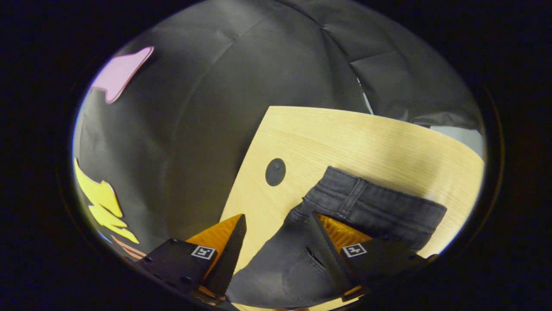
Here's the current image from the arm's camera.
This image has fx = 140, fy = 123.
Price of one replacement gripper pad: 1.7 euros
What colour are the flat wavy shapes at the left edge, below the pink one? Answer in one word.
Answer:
Yellow
Measure how far point 274,93 and the black cloth wall at 207,108 are from each other. (Unit: cm) Format: JSON
Answer:
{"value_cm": 17.8}
From this vantage point, how far off is point 381,94 in cm? Format: JSON
Answer:
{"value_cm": 43.4}
Depth order question: does point 273,138 come after point 230,212 going away from the camera? Format: JSON
Answer:
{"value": false}
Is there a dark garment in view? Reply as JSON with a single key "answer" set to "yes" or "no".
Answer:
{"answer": "yes"}
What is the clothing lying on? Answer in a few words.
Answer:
A light wooden tabletop
How far is point 197,240 away from point 273,138 in cm? Format: JSON
Answer:
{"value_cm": 24.7}
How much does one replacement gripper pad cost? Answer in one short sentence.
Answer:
One replacement gripper pad costs 1.7 euros.
